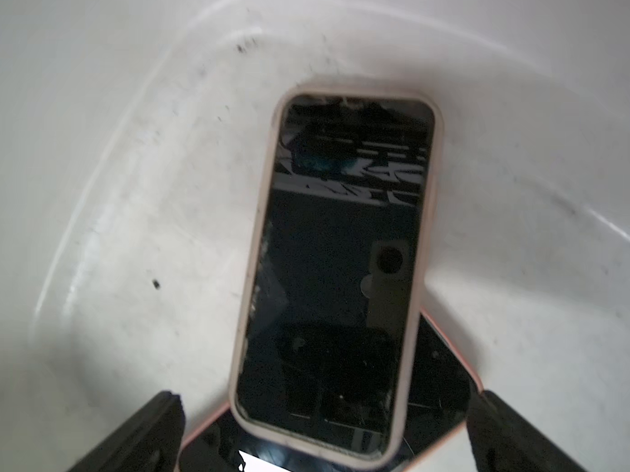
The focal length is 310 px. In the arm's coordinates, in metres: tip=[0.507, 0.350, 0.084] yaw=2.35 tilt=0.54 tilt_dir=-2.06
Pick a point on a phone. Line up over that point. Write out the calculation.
Phone: pixel (336, 248)
Where the gripper would land: (355, 359)
Offset right in the image ≈ -0.008 m
Offset up in the image ≈ 0.044 m
Image right, in the arm's axes = (cos(yaw), sin(yaw)) = (cos(2.35), sin(2.35)) = (-0.703, 0.711)
Image up, in the arm's axes = (-sin(yaw), cos(yaw)) = (-0.711, -0.703)
Move = offset right × image right + offset up × image up = -0.008 × (-0.703, 0.711) + 0.044 × (-0.711, -0.703) = (-0.026, -0.037) m
Target = tip + move = (0.507, 0.350) + (-0.026, -0.037) = (0.481, 0.313) m
Length of the move = √((-0.026)² + (-0.037)²) = 0.045 m
Already lined up (within 0.02 m)? 0.045 ≥ 0.02, so no
